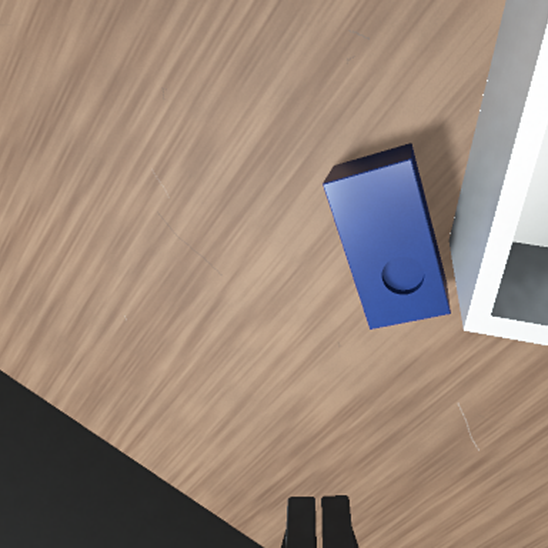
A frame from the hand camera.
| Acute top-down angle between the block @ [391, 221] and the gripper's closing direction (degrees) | 73 degrees |
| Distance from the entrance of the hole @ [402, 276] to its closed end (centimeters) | 0.5 centimeters |
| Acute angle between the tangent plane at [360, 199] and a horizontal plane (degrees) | 0 degrees |
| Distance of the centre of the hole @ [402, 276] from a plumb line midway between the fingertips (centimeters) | 2.1 centimeters |
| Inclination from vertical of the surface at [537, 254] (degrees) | 0 degrees |
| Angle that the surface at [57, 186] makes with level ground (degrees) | 0 degrees |
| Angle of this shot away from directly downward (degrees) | 29 degrees |
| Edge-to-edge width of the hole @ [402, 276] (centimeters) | 1.9 centimeters |
